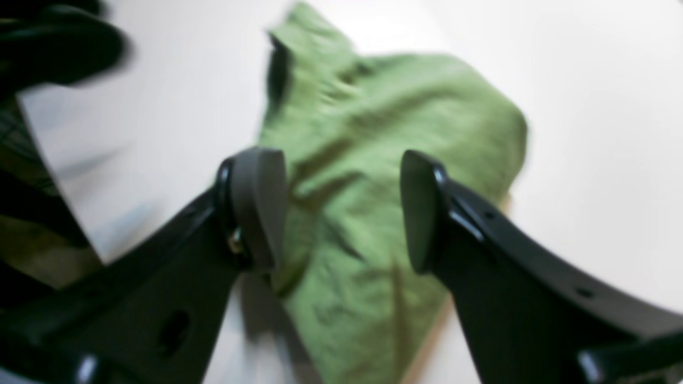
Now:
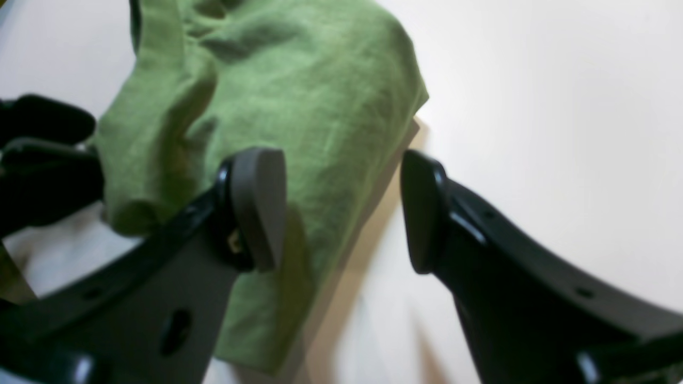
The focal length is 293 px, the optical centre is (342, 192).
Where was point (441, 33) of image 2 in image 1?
[531, 104]
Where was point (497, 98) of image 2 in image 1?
[582, 175]
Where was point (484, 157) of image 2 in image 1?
[567, 231]
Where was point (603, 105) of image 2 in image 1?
out of view
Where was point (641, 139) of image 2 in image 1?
out of view
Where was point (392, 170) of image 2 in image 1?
hidden
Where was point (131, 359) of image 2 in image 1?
on the gripper
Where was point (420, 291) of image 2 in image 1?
hidden
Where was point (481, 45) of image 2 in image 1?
[569, 122]
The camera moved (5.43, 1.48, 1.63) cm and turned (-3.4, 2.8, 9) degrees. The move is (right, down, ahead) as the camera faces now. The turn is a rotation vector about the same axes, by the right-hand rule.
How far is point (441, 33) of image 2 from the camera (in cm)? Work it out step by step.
Same point in image 1: (531, 104)
Lens distortion: small
Without the rotation = (531, 104) rotated by (3.4, -2.8, -9) degrees = (498, 60)
Parallax in x = 498 − 441 = 57 px
Pixels from centre = 498 − 342 = 156 px
Depth = (focal length × move right − pixels from centre × move ahead) ÷ parallax = (293 × 5.43 − 156 × 1.63) ÷ 57 = (1590.99 − 254.28) ÷ 57 = 1336.71 ÷ 57 = 23.5 cm
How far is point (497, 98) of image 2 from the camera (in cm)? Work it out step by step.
Same point in image 1: (582, 175)
Lens distortion: small
Without the rotation = (582, 175) rotated by (3.4, -2.8, -9) degrees = (554, 123)
Parallax in x = 554 − 497 = 57 px
Pixels from centre = 554 − 342 = 212 px
Depth = (focal length × move right − pixels from centre × move ahead) ÷ parallax = (293 × 5.43 − 212 × 1.63) ÷ 57 = (1590.99 − 345.56) ÷ 57 = 1245.43 ÷ 57 = 21.8 cm
